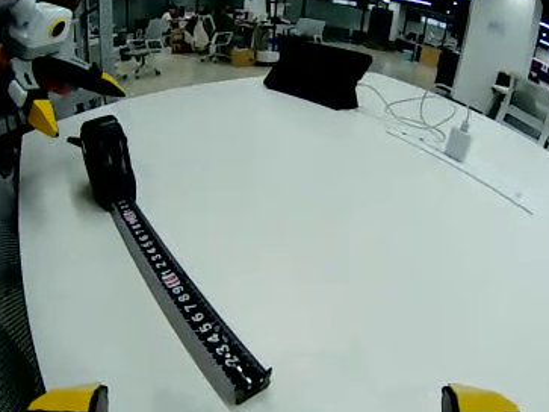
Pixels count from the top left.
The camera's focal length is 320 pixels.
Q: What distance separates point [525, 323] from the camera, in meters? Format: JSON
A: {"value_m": 0.216}
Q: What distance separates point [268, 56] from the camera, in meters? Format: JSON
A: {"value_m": 4.634}
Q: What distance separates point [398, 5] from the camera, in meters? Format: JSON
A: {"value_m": 5.300}
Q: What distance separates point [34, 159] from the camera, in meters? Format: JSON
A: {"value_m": 0.405}
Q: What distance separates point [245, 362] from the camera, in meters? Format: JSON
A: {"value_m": 0.170}
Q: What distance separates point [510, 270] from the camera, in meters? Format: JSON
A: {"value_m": 0.275}
